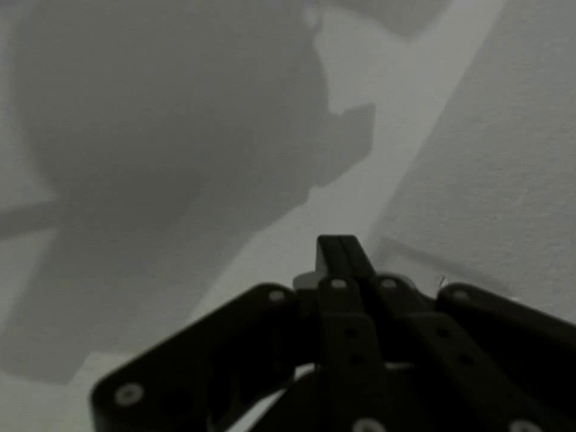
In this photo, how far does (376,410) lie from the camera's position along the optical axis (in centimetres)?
7.4

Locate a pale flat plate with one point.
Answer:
(411, 267)

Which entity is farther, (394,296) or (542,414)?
(394,296)

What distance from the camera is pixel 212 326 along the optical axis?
0.345 ft

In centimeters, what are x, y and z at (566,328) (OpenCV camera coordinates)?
(6.6, 2.7, 11.1)

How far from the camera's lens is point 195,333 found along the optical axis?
102 millimetres

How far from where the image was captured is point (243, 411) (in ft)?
0.363

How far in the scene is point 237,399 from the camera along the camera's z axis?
107 mm

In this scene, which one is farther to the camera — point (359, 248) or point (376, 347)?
point (359, 248)

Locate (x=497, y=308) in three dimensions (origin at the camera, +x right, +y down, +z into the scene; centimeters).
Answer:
(5.4, 2.4, 11.8)

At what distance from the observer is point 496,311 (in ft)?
0.380

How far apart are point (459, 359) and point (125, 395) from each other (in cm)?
6.6

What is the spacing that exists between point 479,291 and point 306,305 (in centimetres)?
4.7

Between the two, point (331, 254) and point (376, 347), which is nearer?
point (376, 347)

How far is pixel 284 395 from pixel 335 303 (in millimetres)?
34

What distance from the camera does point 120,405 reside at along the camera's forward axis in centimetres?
8.0

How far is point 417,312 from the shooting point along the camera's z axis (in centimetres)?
11.3
